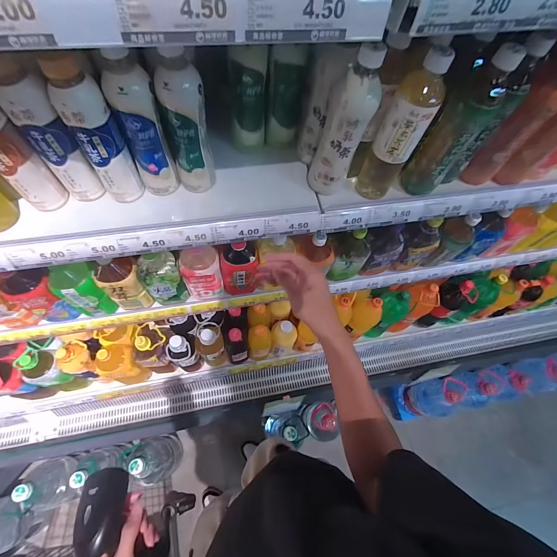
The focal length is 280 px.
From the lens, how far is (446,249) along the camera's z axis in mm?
760

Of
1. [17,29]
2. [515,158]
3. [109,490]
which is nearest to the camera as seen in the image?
[17,29]

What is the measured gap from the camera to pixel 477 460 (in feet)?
4.66

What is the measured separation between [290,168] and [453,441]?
160.3 centimetres

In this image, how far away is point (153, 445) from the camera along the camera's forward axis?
3.312ft

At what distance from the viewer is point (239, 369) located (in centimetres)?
106.4

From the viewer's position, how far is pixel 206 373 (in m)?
1.05

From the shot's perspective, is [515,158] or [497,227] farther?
[497,227]

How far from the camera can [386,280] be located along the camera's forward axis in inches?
33.61

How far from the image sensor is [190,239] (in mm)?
484

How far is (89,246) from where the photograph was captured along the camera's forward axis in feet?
1.48

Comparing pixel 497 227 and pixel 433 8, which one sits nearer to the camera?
pixel 433 8

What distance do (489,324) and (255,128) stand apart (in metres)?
1.28

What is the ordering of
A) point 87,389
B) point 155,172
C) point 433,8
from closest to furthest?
point 433,8 → point 155,172 → point 87,389

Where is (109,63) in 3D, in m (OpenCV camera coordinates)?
(-0.197, -0.248, 0.331)

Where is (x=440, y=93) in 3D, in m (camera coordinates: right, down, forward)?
(0.207, -0.237, 0.386)

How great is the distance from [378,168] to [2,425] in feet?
4.78

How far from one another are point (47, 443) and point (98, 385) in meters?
0.29

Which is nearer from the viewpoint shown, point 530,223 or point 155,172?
point 155,172

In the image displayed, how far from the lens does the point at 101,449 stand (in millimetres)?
1124

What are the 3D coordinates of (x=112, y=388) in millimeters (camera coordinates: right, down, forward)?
(-612, 405, 988)

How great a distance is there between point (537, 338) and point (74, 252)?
74.63 inches

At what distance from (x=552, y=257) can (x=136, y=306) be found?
129.4 cm
